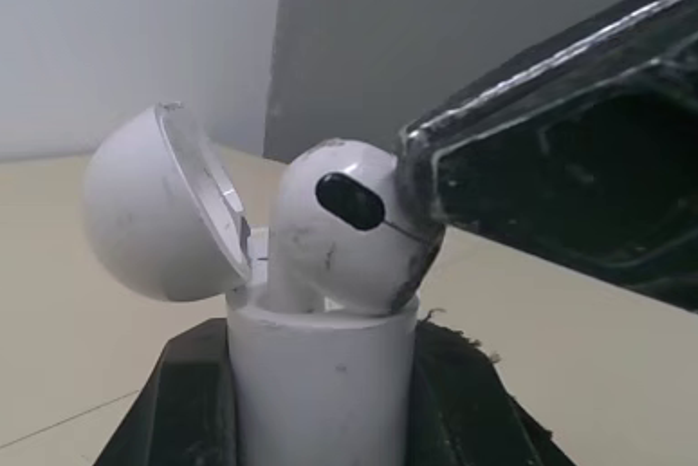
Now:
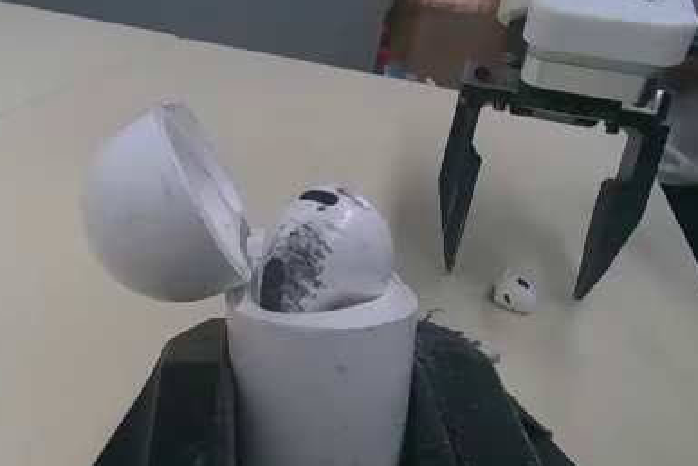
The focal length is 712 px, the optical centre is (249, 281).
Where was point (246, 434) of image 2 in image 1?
on the gripper
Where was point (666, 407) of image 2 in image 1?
out of view
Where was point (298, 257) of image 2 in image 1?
moved
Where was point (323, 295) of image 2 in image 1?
moved
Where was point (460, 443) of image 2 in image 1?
on the gripper
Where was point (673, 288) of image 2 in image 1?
out of view
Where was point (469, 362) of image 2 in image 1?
on the gripper
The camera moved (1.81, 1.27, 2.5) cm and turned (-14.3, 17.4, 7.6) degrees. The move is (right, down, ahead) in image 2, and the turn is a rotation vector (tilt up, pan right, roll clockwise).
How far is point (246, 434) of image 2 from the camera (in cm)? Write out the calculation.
Match in image 1: it moves with the camera, so can't triangulate
Depth by eye ≈ 7.5 cm
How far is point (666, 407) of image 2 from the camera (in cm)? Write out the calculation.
Match in image 1: out of view, so can't triangulate
Depth by eye ≈ 24.1 cm
